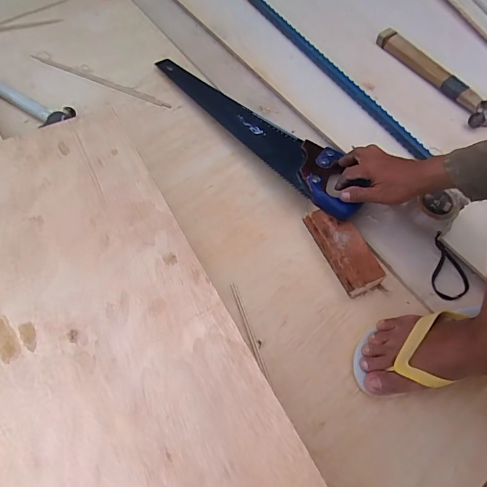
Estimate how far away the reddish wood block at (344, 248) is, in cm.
61.9
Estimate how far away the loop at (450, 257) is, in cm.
61.5
